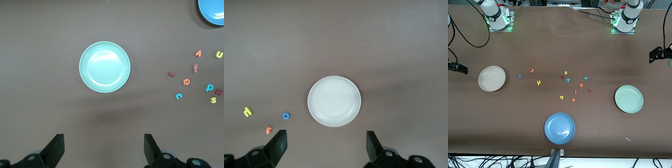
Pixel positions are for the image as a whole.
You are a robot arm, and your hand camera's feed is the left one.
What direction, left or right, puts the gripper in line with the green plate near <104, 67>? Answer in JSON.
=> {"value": "left"}
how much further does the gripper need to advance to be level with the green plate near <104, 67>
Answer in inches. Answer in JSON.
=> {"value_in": 15.3}
